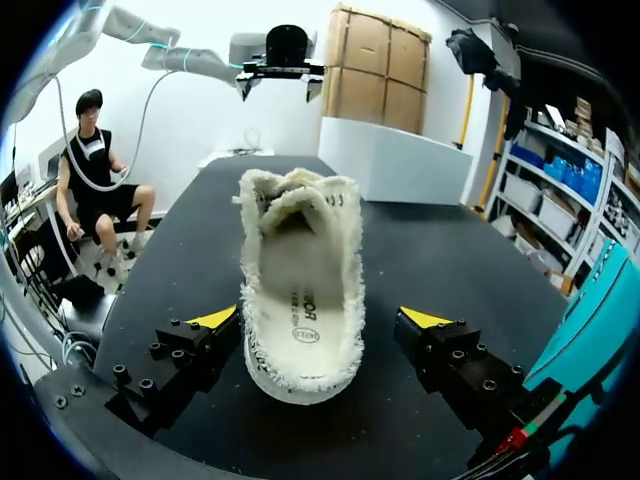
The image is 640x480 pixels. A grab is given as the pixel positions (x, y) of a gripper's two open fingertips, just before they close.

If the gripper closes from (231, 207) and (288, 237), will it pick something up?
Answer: Yes

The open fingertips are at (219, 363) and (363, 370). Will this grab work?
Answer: No

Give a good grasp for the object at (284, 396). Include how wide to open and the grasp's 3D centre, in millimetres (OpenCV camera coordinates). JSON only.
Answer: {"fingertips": [[234, 235], [363, 244]], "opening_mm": 90, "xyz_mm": [-14, 2, 141]}

